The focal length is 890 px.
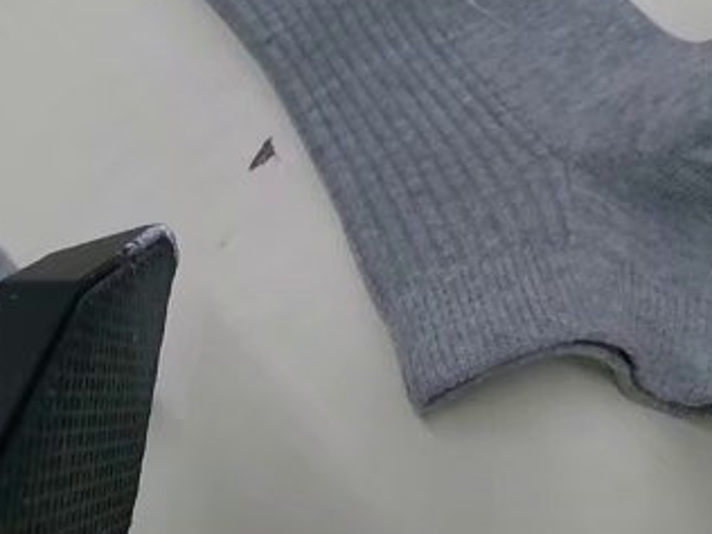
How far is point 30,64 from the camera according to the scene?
0.155m

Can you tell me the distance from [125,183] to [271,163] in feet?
0.081

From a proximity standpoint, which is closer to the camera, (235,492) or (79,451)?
(79,451)

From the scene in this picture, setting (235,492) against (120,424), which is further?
(235,492)

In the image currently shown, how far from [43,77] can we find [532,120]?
0.291 ft

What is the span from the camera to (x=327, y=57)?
0.162 m

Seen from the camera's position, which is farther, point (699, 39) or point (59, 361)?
point (699, 39)

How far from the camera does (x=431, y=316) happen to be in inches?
5.67

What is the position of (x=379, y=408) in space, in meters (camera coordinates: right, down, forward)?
(0.004, 0.021, 0.138)

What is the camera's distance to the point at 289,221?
0.149 metres

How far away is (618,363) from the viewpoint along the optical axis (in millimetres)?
143

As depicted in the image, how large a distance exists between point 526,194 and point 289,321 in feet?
0.155

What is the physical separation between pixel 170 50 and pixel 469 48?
2.22 inches

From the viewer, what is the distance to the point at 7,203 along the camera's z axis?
0.144m

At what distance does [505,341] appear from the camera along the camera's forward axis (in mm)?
143

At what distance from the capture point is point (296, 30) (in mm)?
163

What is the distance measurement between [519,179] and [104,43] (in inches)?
3.12

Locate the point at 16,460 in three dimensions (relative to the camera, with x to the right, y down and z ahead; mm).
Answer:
(-24, 14, 65)

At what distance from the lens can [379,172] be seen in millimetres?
153

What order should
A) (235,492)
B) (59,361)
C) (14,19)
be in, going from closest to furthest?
(59,361)
(235,492)
(14,19)

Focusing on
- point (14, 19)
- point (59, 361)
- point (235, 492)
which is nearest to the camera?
point (59, 361)

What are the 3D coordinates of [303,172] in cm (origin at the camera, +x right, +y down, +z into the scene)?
(-0.9, -1.7, 15.3)

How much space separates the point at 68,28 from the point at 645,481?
126 mm
